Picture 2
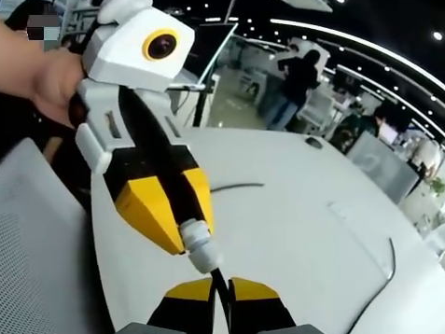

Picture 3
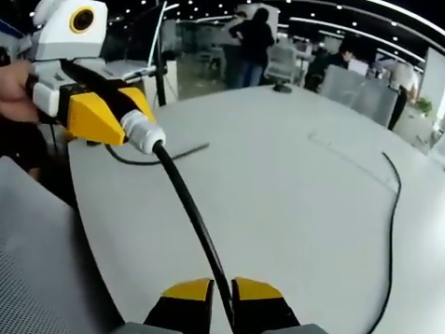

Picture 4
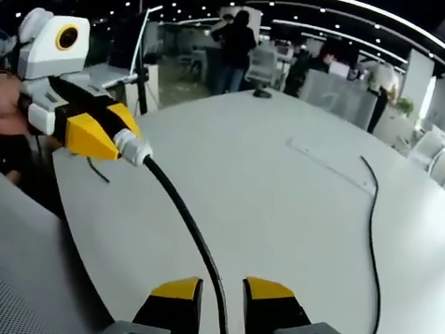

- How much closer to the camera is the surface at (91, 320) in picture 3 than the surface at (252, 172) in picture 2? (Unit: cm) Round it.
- 40 centimetres.
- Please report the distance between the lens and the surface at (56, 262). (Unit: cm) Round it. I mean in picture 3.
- 18 centimetres.
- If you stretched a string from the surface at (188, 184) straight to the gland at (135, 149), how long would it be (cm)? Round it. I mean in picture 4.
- 28 centimetres.
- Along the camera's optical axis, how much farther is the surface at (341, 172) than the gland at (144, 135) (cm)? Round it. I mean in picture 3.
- 30 centimetres.
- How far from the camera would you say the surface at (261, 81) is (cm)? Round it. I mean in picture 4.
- 278 centimetres.
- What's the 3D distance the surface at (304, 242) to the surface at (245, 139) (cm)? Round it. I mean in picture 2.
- 44 centimetres.
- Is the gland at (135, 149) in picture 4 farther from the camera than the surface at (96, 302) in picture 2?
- No.
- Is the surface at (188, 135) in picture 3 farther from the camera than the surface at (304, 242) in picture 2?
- Yes.
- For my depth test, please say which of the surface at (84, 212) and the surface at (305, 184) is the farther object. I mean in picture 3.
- The surface at (305, 184).
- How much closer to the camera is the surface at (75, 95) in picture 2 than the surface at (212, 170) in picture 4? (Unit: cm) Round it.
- 32 centimetres.
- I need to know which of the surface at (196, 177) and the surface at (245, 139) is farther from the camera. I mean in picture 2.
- The surface at (245, 139).
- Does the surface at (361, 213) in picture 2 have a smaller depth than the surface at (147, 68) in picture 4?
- Yes.
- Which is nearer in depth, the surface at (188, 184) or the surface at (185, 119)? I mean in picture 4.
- The surface at (188, 184).
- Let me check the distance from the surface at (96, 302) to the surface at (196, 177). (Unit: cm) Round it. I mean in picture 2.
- 25 centimetres.
